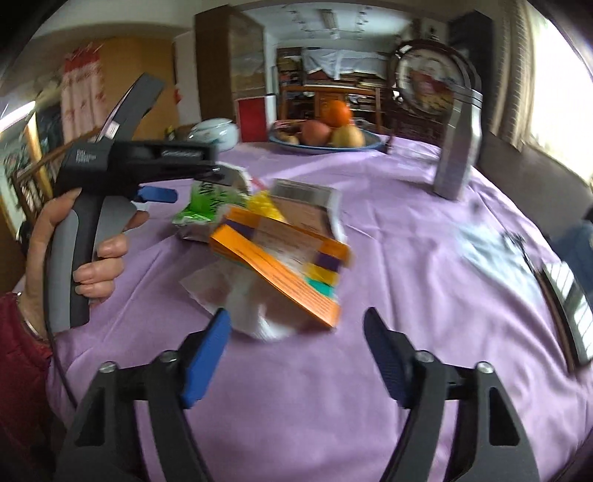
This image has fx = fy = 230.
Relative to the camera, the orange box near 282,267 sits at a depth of 15.7cm.
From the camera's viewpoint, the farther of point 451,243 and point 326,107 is point 326,107.
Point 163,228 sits 26.9cm from the camera.
